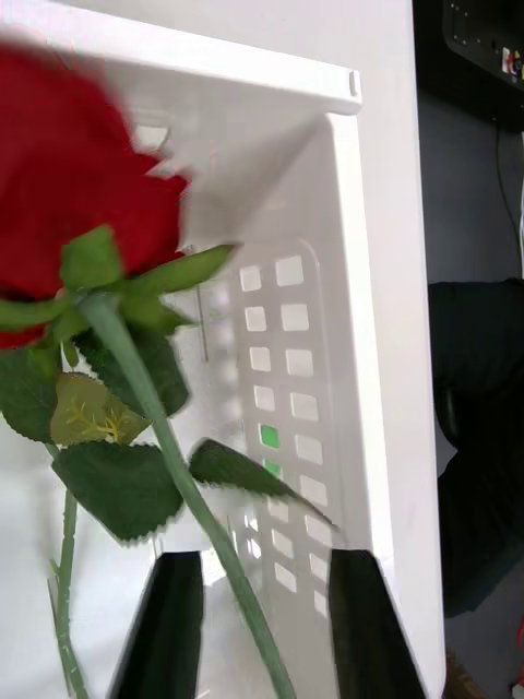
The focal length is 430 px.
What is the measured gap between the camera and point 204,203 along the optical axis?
26.7 centimetres

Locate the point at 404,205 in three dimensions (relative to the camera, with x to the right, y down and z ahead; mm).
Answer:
(127, -125, 368)

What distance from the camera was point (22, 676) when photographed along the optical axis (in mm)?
231

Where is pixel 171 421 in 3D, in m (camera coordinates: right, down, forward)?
(-0.052, 0.043, 0.266)

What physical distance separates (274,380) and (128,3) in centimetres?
24.0

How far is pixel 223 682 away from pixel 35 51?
348 millimetres

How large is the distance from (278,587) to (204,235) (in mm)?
241

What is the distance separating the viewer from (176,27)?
0.265 metres

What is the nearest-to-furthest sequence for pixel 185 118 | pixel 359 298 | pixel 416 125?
pixel 185 118 < pixel 359 298 < pixel 416 125

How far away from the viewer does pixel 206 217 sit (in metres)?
0.269

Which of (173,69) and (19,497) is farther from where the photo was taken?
(19,497)

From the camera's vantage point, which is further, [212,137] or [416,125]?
[416,125]

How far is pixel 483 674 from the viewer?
1.684 meters

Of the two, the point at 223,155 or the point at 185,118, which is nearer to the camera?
the point at 185,118

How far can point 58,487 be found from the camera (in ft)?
0.768

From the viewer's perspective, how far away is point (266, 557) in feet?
0.969

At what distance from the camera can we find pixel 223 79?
0.519 ft

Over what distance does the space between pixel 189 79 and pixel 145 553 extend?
250 mm

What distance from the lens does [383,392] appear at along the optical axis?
0.362m

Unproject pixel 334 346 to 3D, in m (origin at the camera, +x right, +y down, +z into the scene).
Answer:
(0.039, -0.002, 0.215)

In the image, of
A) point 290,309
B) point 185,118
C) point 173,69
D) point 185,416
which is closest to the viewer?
point 173,69

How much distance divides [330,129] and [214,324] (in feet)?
0.435

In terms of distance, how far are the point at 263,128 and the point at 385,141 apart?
20.5 centimetres
